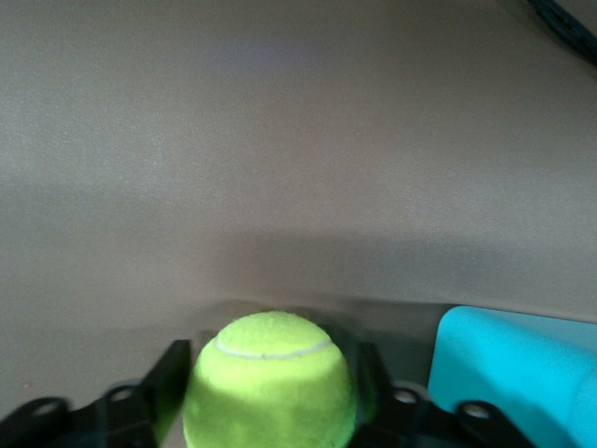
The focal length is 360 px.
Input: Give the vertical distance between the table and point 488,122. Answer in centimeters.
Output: 0.0
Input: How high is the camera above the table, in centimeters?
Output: 16.8
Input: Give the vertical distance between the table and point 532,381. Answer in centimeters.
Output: 6.6
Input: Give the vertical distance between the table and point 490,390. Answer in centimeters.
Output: 4.8
